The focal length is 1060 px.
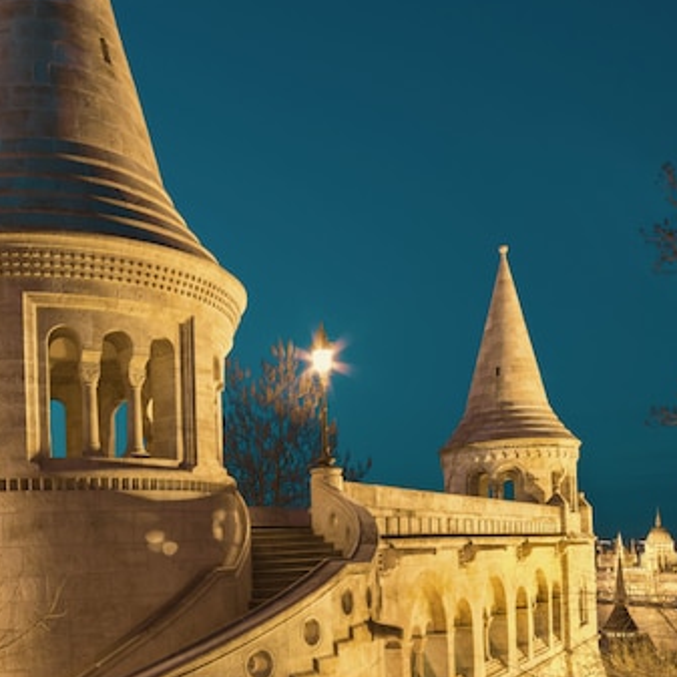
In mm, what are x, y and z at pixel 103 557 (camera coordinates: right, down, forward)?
(-2643, 2456, 11797)

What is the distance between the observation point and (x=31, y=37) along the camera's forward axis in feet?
43.6

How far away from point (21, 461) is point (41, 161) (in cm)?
367

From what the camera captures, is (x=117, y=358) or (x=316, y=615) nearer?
(x=316, y=615)

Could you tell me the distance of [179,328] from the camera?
43.4 ft

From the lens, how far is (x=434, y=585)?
1781cm

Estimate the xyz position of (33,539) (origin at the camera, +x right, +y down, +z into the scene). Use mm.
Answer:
(-3386, 2224, 11603)

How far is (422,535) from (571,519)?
12273 mm

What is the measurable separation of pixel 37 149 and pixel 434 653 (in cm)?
1087

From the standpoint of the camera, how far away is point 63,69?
43.9 feet

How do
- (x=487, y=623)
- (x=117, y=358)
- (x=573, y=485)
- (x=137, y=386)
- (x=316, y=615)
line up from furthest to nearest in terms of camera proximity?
1. (x=573, y=485)
2. (x=487, y=623)
3. (x=117, y=358)
4. (x=137, y=386)
5. (x=316, y=615)

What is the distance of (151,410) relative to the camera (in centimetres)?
1372

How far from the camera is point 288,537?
1424 centimetres

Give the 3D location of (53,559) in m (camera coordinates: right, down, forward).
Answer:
(-3.16, 2.44, 11.59)

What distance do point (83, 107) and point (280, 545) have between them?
246 inches

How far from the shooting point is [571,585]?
1130 inches

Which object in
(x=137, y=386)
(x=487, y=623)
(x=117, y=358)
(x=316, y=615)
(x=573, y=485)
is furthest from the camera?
(x=573, y=485)

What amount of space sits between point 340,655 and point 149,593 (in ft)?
7.90

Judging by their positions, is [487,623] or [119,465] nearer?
[119,465]

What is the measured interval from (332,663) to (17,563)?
3.63m

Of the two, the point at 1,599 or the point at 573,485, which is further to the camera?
the point at 573,485

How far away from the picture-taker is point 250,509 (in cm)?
1523

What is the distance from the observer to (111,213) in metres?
12.7
